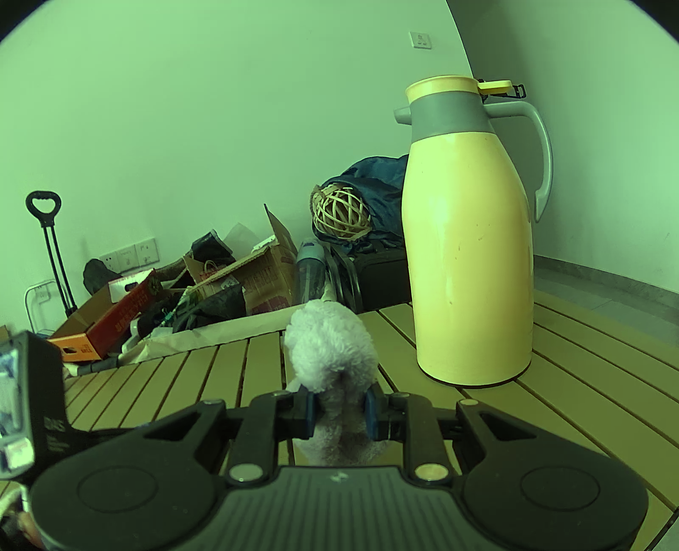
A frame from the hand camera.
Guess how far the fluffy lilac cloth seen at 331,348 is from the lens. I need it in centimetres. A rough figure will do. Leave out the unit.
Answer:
12
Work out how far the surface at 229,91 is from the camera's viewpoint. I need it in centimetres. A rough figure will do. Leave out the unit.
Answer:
90
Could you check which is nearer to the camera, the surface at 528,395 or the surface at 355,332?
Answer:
surface at 355,332
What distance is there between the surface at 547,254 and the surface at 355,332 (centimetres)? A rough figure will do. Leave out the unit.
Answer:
260
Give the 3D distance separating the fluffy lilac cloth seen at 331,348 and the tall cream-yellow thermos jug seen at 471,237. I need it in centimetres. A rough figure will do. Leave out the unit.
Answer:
20
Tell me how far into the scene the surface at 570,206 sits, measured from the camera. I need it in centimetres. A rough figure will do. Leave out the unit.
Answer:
176
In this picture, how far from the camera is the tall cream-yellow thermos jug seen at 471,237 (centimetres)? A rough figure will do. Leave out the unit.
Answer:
26
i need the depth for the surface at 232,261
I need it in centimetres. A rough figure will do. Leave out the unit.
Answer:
95
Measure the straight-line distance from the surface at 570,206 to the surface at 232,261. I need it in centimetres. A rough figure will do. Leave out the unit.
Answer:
223
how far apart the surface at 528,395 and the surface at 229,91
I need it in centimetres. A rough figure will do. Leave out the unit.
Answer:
122
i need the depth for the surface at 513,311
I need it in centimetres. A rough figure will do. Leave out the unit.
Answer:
27
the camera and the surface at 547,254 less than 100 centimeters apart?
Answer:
no
